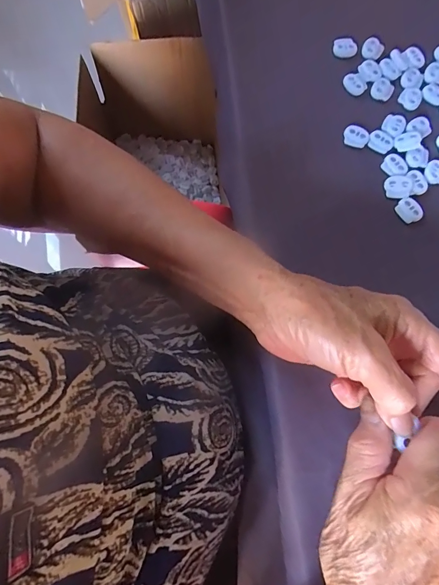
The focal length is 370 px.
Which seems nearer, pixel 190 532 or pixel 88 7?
pixel 190 532

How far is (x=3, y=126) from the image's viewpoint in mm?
242

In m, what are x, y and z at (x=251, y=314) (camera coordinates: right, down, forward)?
(0.020, 0.014, 0.228)

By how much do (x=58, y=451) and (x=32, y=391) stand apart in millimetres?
34

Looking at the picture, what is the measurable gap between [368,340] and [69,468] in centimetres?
16.5

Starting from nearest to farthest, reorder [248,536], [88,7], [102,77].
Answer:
[248,536], [102,77], [88,7]

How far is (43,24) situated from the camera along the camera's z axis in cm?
121.8

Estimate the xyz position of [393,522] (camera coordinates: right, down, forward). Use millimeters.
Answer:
(86, 113, 181)

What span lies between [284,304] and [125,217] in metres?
0.124

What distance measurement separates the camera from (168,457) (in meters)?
0.241

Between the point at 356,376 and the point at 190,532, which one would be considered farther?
the point at 190,532

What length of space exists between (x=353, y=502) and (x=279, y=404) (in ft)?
0.282

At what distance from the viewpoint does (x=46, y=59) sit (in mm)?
1317

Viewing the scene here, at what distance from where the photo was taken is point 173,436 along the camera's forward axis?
9.88 inches

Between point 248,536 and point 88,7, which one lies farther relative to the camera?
point 88,7

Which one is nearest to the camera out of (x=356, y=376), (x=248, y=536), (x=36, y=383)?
(x=36, y=383)

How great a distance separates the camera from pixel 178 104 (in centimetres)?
77.9

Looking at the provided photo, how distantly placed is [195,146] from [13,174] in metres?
0.721

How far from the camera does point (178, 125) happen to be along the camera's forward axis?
0.830 metres

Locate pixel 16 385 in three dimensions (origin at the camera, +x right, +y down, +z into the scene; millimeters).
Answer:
(-90, 41, 164)

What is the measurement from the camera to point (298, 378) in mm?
266

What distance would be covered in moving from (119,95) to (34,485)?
759 millimetres

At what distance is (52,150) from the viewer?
264 mm
